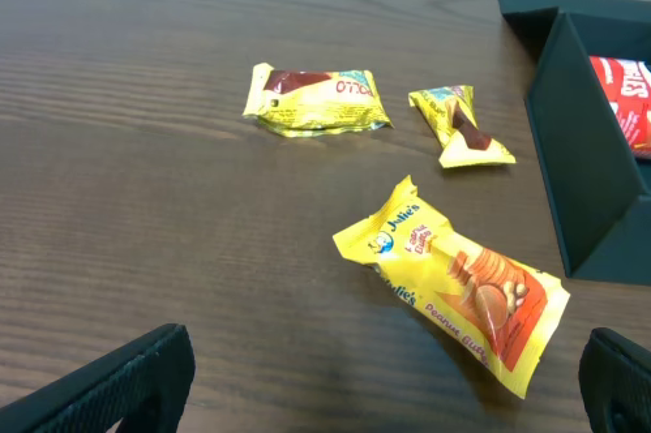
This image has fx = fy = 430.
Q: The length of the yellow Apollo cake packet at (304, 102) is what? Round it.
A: Probably 10 cm.
